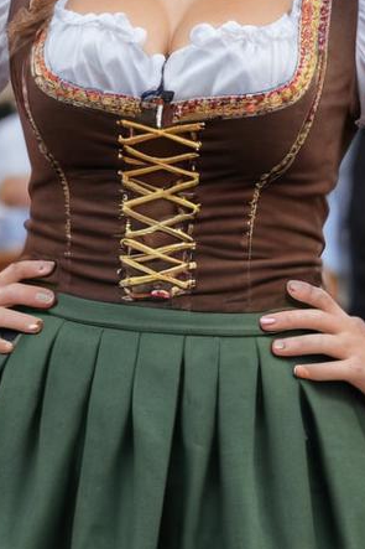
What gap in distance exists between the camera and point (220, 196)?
2.63 meters

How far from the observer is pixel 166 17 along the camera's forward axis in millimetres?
2689

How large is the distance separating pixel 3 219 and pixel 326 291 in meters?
4.47

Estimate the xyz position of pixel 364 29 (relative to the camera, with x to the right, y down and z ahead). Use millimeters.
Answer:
(226, -304, 2666)

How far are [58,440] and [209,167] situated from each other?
1.23ft

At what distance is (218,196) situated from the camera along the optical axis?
263 cm

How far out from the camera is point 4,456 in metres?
2.62

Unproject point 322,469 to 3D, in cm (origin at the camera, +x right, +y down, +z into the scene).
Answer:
(17, 23, 262)

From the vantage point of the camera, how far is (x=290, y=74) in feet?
8.56

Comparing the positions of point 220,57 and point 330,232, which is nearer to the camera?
point 220,57

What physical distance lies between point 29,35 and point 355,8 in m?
0.41

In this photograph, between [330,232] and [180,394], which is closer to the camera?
[180,394]

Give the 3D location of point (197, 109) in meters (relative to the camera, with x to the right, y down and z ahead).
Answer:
(0.02, -0.20, 2.59)

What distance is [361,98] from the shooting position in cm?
272

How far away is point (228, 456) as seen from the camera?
2557 millimetres

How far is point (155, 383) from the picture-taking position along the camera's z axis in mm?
2583

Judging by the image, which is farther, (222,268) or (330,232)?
(330,232)

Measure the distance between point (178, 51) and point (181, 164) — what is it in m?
0.14

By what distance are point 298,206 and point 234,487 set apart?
1.22ft

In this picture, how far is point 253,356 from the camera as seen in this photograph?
8.56 ft

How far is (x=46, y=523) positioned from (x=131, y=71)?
55cm
